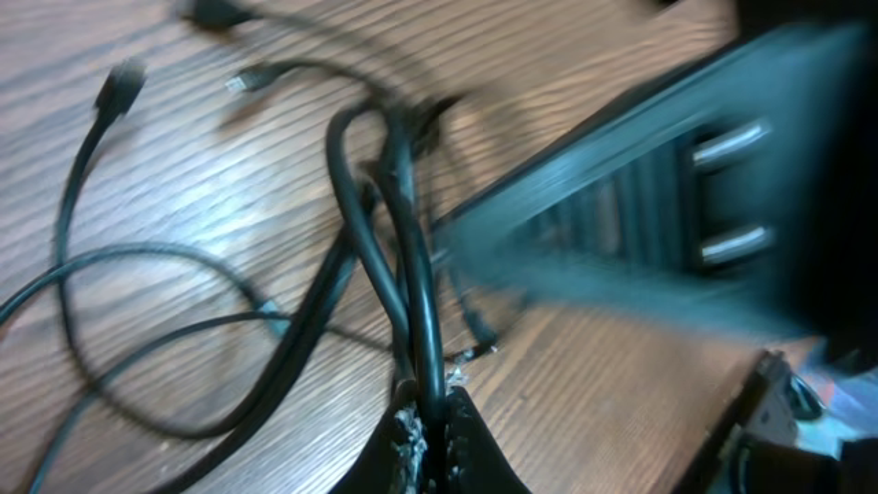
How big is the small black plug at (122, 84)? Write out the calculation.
Actual size ≈ 3.2 cm
Edge pixels: (106, 114), (136, 61)
Size in the image = √((136 − 106)² + (114 − 61)²) = 61 px
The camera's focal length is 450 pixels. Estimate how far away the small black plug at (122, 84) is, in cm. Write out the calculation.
Distance from the camera = focal length × actual size ÷ size in the image = 450 × 3.2 ÷ 61 = 23.6 cm
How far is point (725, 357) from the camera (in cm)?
45.6
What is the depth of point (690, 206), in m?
0.10
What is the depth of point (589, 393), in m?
0.35
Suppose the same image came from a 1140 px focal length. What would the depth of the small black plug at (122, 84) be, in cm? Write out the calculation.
Distance from the camera = focal length × actual size ÷ size in the image = 1140 × 3.2 ÷ 61 = 59.8 cm
